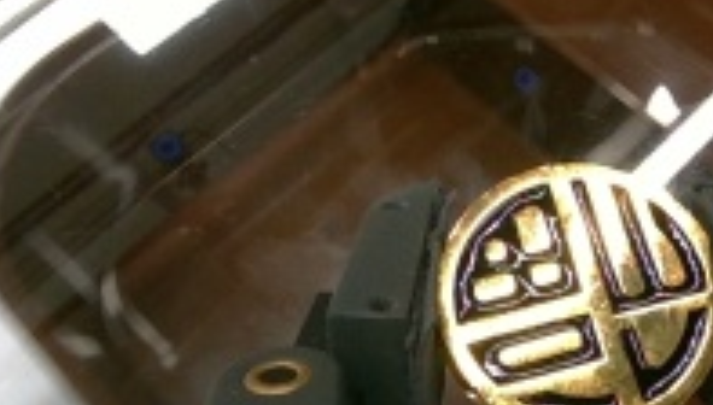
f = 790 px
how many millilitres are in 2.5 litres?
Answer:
2.5 litres is 2500 millilitres.
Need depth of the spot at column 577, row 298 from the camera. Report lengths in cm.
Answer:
7.8
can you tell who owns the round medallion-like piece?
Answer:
No, the photo doesn't show who owns it.
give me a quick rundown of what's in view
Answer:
A shiny round piece with a raised pattern sits at the right, next to a dark grey block-like part and a rounded part with a brass-looking ring at the bottom. Behind them is a blurry, see-through surface with two small blue spots and some bright glare, over a brownish background.
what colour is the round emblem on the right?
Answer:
It's gold with dark recessed areas.
